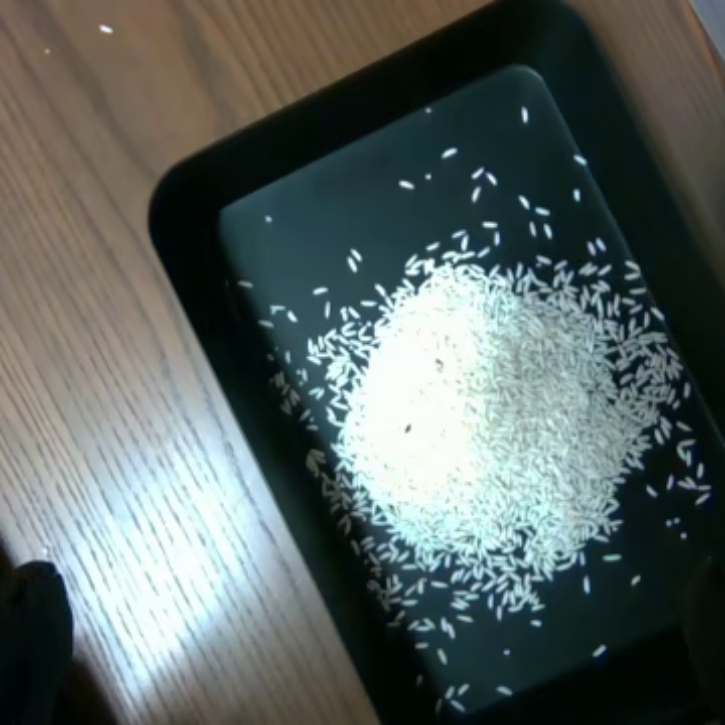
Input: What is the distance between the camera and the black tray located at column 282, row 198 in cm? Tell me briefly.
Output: About 28.7 cm.
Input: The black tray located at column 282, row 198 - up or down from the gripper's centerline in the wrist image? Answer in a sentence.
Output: Head up to aim at the black tray located at column 282, row 198.
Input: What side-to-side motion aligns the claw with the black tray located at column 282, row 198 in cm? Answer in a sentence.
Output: My estimate is 3.9 cm to the left.
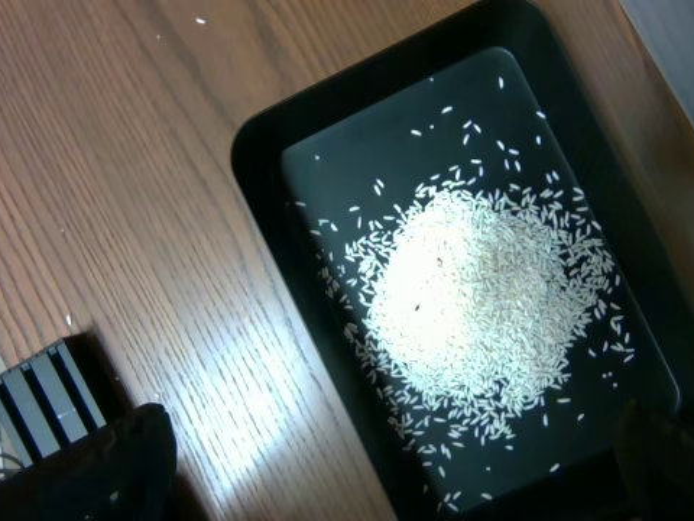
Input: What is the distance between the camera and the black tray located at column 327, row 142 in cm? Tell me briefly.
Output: About 28.7 cm.
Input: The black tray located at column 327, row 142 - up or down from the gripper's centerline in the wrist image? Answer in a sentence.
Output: Head up to aim at the black tray located at column 327, row 142.
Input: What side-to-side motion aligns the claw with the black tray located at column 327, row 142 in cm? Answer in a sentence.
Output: My estimate is 3.9 cm to the left.
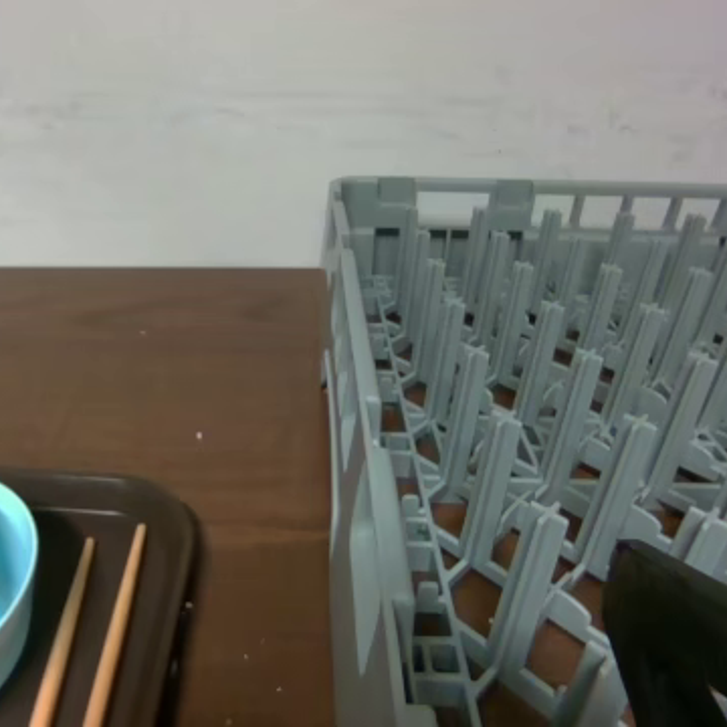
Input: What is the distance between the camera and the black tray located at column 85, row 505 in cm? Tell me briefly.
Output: About 34.0 cm.
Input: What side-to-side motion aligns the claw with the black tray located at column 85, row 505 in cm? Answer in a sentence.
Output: My estimate is 9.7 cm to the left.
